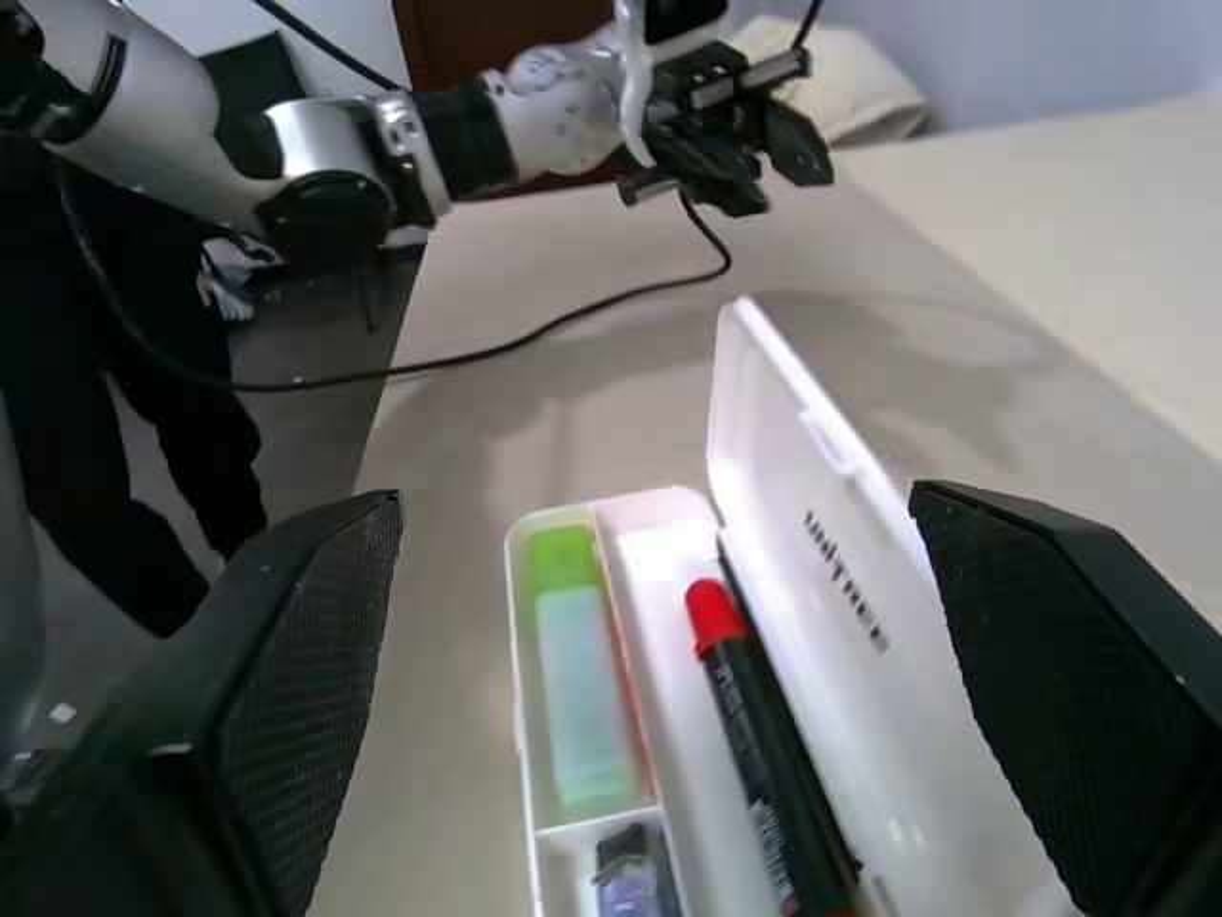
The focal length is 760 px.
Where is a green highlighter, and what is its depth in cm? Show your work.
Location: (587, 725)
Edge pixels: (542, 677), (618, 665)
Span in the image = √((618 - 542)² + (677 - 665)²) = 77 px
Physical span ≈ 2.7 cm
Depth = focal length × physical span / span in the image = 760 × 2.7 / 77 = 26.6 cm
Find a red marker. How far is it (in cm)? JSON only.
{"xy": [808, 887], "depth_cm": 19.4}
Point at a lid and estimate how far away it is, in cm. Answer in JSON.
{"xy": [821, 539], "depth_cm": 22.1}
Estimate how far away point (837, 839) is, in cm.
20.3
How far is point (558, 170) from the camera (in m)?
0.38
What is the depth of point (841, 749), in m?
0.22
